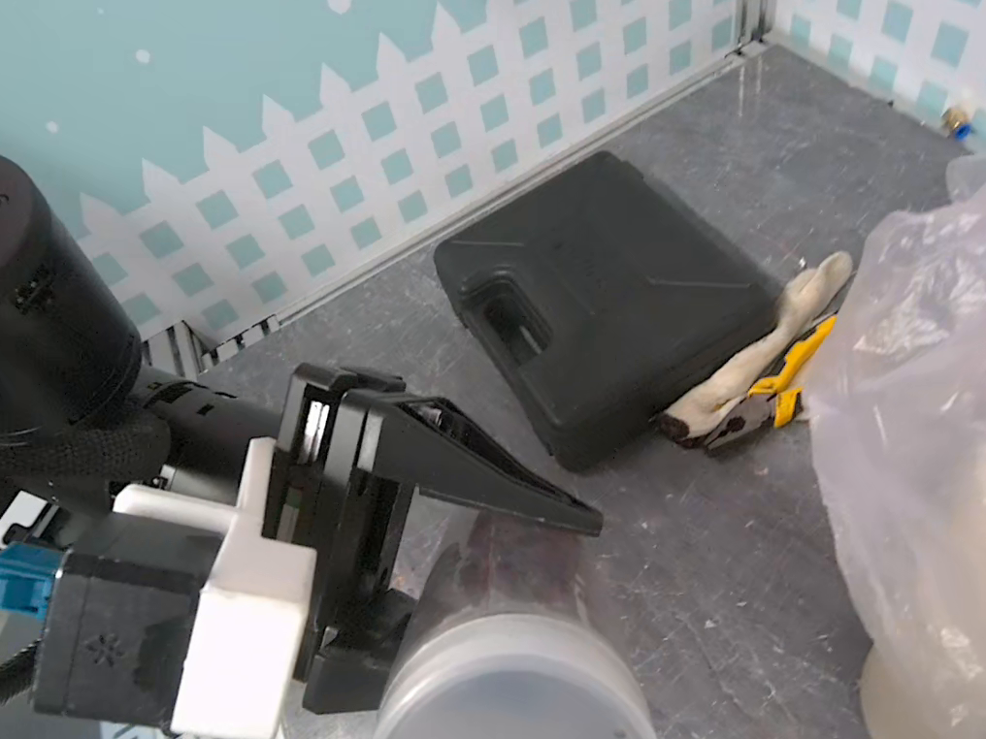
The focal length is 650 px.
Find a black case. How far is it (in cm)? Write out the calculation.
Position in the image: (608, 300)
Opposite edges: (499, 366), (709, 226)
Span in pixels = √((709 - 499)² + (366 - 226)²) = 252 px
Actual span ≈ 19.2 cm
Distance = focal length · actual span / span in pixels = 650 · 19.2 / 252 = 49.5 cm
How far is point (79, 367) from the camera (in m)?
0.19
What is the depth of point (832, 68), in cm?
72.0
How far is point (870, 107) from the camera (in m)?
0.63
